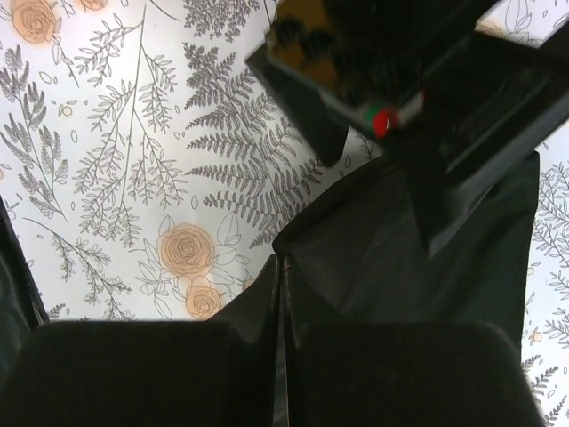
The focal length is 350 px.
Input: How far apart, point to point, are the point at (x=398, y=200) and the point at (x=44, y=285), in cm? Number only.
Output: 26.1
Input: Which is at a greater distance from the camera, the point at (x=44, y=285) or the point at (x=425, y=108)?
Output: point at (x=44, y=285)
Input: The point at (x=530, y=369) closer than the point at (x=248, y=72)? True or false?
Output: false
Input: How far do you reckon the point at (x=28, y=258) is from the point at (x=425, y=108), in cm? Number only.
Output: 27.4
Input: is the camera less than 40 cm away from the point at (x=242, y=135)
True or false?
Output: true
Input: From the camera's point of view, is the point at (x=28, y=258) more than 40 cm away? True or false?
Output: false
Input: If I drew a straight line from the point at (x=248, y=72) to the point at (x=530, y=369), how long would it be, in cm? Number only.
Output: 31.2
